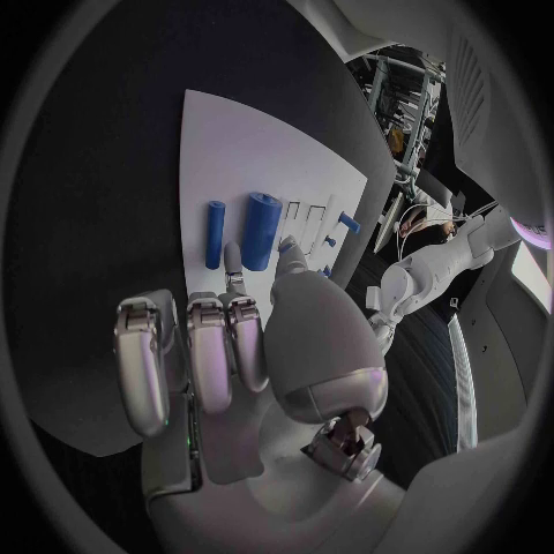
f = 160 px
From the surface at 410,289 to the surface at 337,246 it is 20 cm.
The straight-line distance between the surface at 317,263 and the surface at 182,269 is 27 cm.
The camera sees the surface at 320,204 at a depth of 23 cm.
